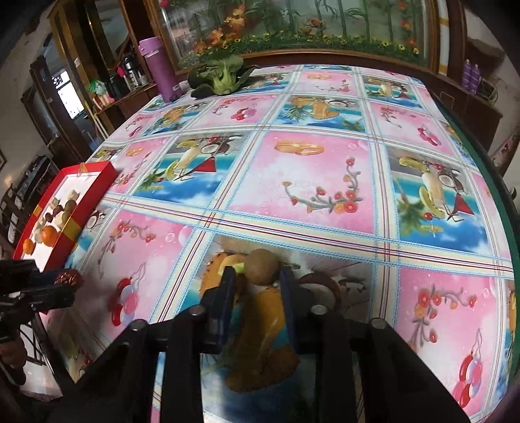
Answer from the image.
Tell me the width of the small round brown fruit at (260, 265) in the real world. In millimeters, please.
21

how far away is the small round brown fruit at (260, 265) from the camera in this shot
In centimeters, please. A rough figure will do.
12

